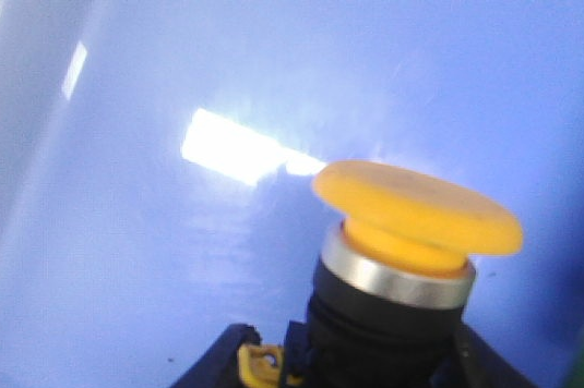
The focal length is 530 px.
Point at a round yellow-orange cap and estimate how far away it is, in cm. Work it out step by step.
Pixel: (415, 222)
Edges: (313, 188), (508, 253)
Apparent size = sqrt((508 - 313)**2 + (253 - 188)**2) = 206 px
Physical size ~ 4.1 cm
Distance = focal length * physical size / apparent size = 530 * 4.1 / 206 = 10.5 cm
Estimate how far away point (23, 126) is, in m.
0.18
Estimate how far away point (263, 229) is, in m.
0.19
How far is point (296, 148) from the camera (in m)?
0.19
